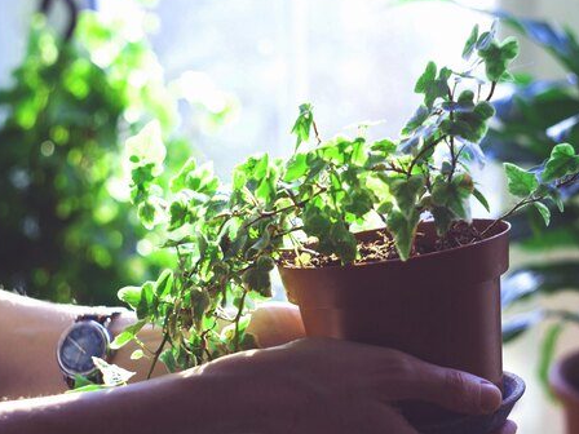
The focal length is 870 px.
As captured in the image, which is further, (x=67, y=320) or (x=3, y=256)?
(x=3, y=256)

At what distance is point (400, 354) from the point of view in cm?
59

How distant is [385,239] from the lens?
0.70 metres

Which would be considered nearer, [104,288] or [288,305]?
[288,305]

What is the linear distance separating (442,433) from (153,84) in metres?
1.16

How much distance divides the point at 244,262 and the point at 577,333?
45.2 inches

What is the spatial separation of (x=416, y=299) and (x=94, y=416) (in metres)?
0.22

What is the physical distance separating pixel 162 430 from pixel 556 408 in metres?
1.29

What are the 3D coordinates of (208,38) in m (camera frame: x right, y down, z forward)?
(-0.18, -0.39, 1.92)

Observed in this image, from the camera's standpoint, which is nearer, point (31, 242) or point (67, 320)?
point (67, 320)

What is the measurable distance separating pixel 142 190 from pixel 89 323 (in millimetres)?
199

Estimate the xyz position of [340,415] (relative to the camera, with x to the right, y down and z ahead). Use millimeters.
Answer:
(33, 127, 558)

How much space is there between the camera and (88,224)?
1603 mm

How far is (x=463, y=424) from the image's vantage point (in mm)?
602

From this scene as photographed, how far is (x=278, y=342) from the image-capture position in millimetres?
780

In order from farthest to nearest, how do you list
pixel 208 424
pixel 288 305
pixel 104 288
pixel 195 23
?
pixel 195 23 → pixel 104 288 → pixel 288 305 → pixel 208 424

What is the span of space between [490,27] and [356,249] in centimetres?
18

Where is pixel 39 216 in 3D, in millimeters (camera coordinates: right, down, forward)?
(-457, -1, 1625)

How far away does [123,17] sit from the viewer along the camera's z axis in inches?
65.5

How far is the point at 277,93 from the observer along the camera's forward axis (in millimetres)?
1865

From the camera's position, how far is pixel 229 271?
632 mm

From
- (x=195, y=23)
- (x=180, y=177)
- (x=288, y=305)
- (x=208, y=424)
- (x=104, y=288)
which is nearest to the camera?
(x=208, y=424)

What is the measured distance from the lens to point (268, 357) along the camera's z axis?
1.92ft
